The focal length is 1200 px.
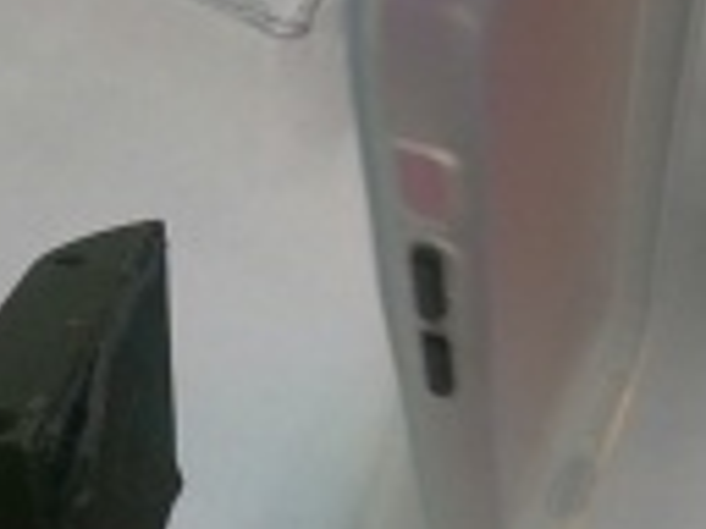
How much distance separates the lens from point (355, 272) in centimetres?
27.8

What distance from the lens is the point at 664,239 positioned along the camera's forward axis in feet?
1.067

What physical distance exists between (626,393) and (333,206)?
8.2 cm

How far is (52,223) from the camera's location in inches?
10.03

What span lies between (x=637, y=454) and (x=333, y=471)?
0.077 meters

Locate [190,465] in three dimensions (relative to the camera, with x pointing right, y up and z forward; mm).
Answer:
(-32, -39, 233)

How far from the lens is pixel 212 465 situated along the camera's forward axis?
235 mm

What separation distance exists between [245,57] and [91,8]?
0.040 metres

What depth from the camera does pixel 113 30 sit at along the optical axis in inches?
11.58

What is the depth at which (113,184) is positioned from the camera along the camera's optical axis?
26.6 cm

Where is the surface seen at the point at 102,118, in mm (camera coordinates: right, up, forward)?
(-58, 33, 276)

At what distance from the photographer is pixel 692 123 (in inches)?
14.14

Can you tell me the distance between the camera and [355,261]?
27.9cm

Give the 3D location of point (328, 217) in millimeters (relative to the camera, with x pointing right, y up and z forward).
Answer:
(-6, 11, 284)

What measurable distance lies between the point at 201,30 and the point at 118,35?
22 millimetres

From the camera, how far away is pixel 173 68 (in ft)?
0.964

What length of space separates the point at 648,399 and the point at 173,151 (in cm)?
12.7
